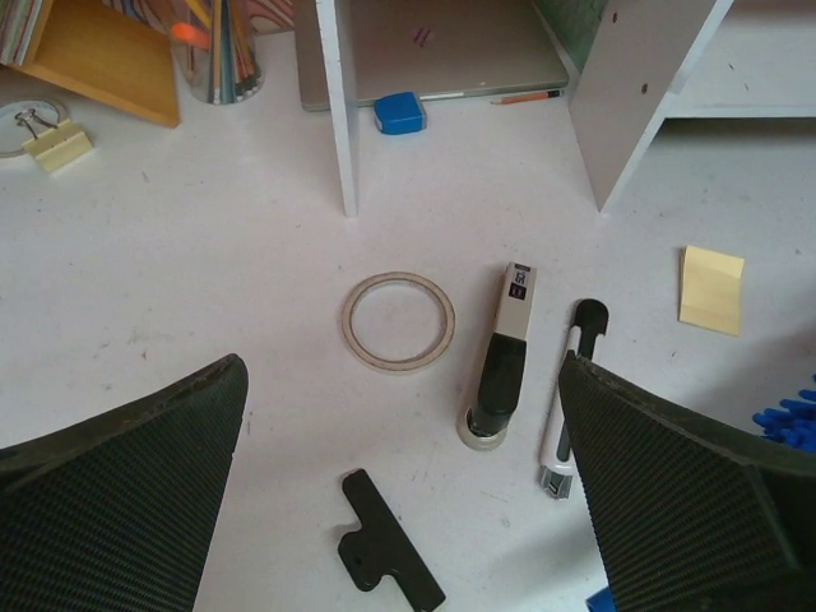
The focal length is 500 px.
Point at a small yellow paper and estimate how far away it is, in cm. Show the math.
Location: (712, 274)
Endpoints: (680, 289), (739, 291)
Span in the image = √((739 - 680)² + (291 - 289)²) = 59 px
Real span ≈ 5.3 cm
Depth = focal length · real span / span in the image = 500 · 5.3 / 59 = 44.9 cm
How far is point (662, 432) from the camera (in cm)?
9.2
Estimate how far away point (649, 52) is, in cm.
38.8
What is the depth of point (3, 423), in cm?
37.3
